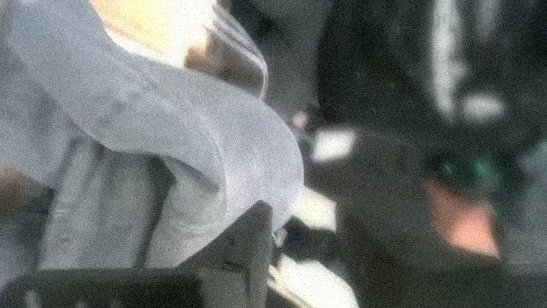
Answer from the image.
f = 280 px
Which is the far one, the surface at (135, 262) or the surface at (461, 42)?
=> the surface at (461, 42)
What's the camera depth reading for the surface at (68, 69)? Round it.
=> ~5 inches
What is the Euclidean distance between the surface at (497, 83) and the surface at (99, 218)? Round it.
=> ~24 inches
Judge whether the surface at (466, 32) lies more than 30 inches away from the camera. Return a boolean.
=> false
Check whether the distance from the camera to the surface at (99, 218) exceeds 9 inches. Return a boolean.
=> false
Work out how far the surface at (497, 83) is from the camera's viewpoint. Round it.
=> ~19 inches
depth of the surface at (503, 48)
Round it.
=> ~18 inches
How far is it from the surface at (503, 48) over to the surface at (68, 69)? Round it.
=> ~23 inches
